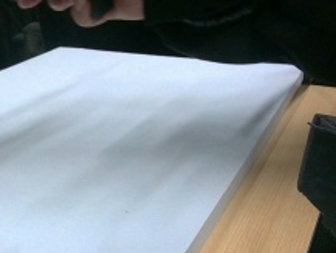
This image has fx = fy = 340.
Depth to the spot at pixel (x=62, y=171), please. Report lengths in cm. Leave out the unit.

31.2

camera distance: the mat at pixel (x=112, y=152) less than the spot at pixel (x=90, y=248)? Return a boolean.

false

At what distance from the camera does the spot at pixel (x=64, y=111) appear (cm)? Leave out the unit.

43.5

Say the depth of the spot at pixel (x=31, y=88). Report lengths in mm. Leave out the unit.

513

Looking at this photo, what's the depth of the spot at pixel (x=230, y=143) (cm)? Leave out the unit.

34.9

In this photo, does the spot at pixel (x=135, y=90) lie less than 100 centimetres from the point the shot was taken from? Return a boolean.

true

